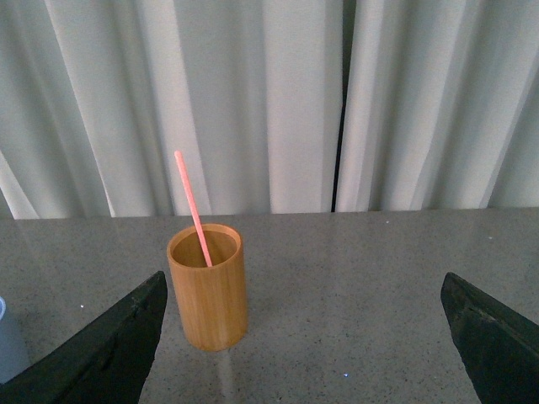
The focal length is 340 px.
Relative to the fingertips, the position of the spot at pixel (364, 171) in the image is higher.
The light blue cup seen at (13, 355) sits 38 centimeters from the gripper's fingertips.
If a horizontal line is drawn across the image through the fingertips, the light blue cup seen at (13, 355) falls below it.
